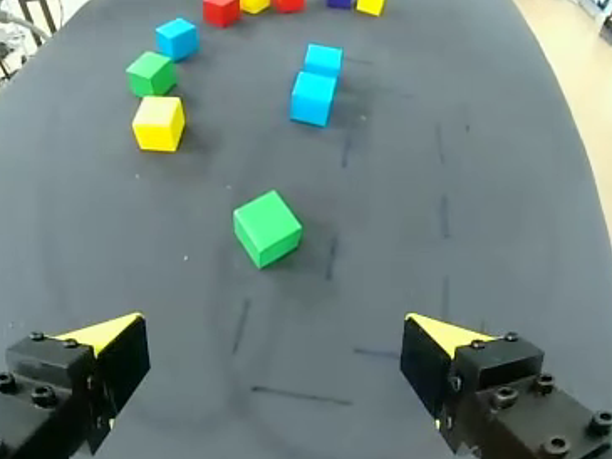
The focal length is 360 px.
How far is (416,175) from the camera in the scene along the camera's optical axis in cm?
27.1

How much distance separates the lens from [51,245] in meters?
0.207

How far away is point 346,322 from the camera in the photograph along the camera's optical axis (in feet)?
0.704

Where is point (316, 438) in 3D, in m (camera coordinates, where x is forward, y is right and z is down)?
(0.181, 0.007, 0.122)

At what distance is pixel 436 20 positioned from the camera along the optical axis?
0.395m

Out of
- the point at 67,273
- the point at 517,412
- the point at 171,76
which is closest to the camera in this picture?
the point at 517,412

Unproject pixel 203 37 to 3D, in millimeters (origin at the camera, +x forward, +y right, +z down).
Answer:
(323, -107, -201)

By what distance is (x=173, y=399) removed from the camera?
0.590 feet

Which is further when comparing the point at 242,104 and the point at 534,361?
the point at 242,104

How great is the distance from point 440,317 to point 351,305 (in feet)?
0.206

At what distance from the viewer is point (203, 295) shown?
211 millimetres

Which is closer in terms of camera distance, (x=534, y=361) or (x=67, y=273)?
(x=534, y=361)

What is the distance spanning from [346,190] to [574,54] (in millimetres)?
3072

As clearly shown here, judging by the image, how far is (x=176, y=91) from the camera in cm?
28.3

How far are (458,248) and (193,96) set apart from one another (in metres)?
0.251

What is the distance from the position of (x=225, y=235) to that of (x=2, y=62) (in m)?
1.752

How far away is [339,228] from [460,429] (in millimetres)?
182

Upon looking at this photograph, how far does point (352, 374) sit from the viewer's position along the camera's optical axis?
200 millimetres

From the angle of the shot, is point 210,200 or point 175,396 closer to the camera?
point 175,396

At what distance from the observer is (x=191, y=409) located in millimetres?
179

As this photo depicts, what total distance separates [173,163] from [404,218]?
6.95 inches

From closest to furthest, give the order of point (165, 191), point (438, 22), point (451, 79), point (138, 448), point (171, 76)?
1. point (138, 448)
2. point (165, 191)
3. point (171, 76)
4. point (451, 79)
5. point (438, 22)

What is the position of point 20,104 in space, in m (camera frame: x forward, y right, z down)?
(0.259, -0.292, -0.121)
